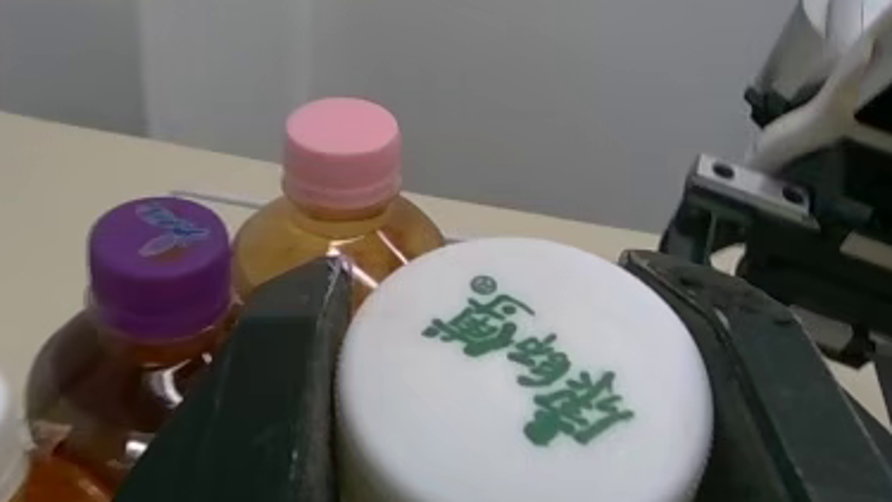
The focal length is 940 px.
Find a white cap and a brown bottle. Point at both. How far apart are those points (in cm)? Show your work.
White cap: pixel (526, 415), depth ≈ 7.3 cm
Brown bottle: pixel (108, 379), depth ≈ 20.6 cm
Gap across the image ≈ 8.0 cm
Depth gap = 20.6 - 7.3 = 13.3 cm
Total distance = sqrt(gap across the image^2 + depth gap^2) = sqrt(8.0^2 + 13.3^2) = 15.5 cm
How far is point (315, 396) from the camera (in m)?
0.071
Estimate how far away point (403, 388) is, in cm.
7.6
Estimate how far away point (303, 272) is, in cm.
9.0
